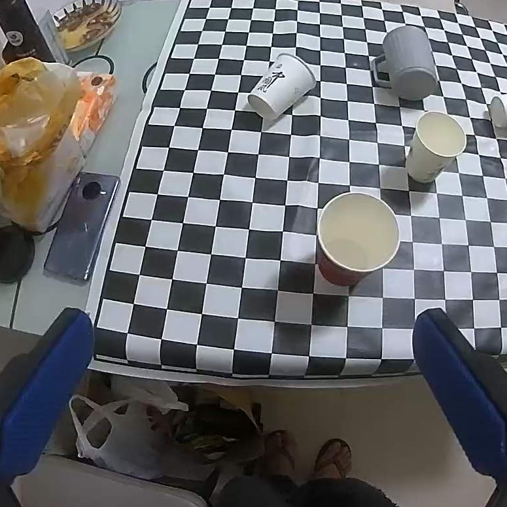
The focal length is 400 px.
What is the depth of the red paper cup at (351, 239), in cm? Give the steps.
Actual size ≈ 8.5 cm
Edge pixels: (316, 239), (399, 239)
Size in pixels = 399 - 316 = 83 px
Distance = focal length × actual size / size in pixels = 400 × 8.5 / 83 = 41.0 cm
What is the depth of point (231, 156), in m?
0.562
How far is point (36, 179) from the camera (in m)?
0.447
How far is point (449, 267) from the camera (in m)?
0.471
